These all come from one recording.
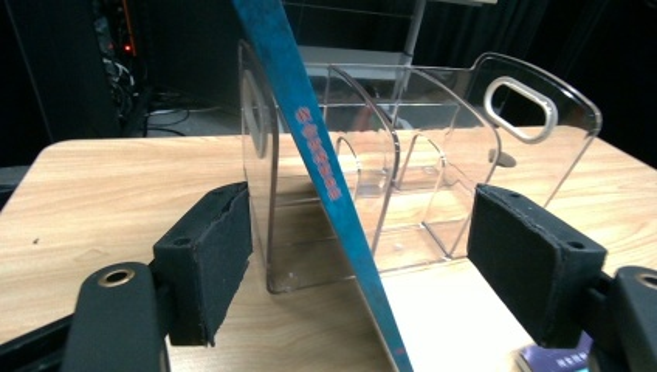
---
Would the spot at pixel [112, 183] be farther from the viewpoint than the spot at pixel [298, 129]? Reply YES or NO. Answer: YES.
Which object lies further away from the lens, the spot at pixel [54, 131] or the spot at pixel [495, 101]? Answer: The spot at pixel [54, 131].
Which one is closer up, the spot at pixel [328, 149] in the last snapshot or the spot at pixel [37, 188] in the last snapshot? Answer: The spot at pixel [328, 149] in the last snapshot.
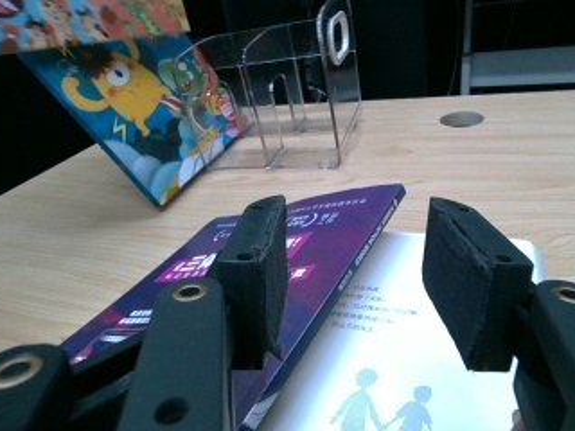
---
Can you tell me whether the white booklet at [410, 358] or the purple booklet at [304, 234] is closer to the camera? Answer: The white booklet.
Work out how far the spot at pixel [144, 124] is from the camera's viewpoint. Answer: 41.6 centimeters.
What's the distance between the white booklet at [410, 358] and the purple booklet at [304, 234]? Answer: 9.5 centimeters.
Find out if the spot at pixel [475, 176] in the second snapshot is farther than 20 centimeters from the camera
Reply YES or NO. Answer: YES.
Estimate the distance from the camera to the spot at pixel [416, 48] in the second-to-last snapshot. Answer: 216.9 centimeters.
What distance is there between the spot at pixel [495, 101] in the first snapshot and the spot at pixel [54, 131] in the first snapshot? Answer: 132.9 centimeters.
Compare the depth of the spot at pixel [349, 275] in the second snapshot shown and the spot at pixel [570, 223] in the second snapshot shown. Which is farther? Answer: The spot at pixel [570, 223] in the second snapshot shown.
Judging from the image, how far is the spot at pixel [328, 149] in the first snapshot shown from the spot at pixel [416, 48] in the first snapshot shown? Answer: 233.5 centimeters.
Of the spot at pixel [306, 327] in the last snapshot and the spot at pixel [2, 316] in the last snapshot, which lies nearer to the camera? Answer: The spot at pixel [306, 327] in the last snapshot.
